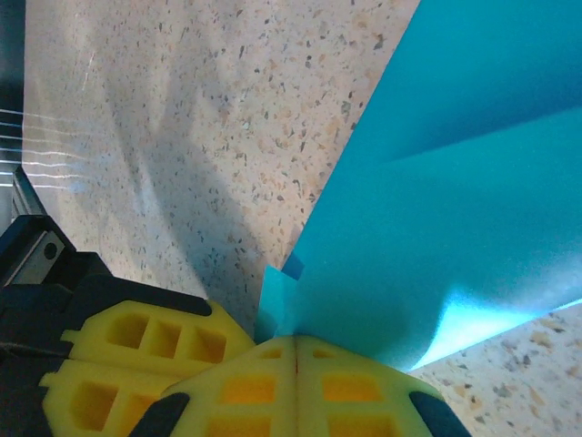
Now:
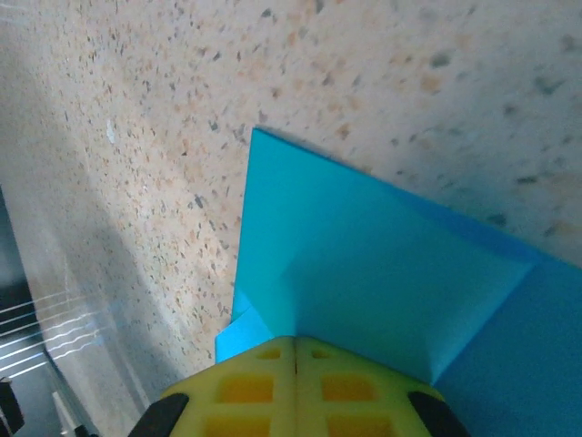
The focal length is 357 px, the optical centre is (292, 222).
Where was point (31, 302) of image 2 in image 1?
[20, 113]
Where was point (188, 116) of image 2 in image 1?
out of view
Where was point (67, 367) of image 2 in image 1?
[47, 180]
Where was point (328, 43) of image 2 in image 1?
out of view
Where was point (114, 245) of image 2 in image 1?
out of view
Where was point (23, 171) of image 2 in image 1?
out of view
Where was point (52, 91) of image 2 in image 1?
out of view
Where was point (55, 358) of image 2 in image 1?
[32, 173]
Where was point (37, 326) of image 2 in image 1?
[19, 143]
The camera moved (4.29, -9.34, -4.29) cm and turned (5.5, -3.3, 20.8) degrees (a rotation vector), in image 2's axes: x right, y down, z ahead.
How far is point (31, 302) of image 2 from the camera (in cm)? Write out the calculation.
Same point in image 1: (20, 113)
Lens distortion: small
Without the rotation = (20, 113) rotated by (-5.5, 3.3, -20.8) degrees = (40, 246)
Disparity in y = 246 - 302 = -56 px
Pixels from centre = 246 - 222 = 24 px
Depth = (focal length * move down - pixels from centre * move ahead) / disparity = (357 * (-9.34) - 24 * (-4.29)) / (-56) = (-3334.38 - (-102.96)) / (-56) = -3231.42 / (-56) = 57.7 cm
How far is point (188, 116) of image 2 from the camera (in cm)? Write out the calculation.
Same point in image 1: out of view, so can't triangulate
Depth by eye: about 10.8 cm
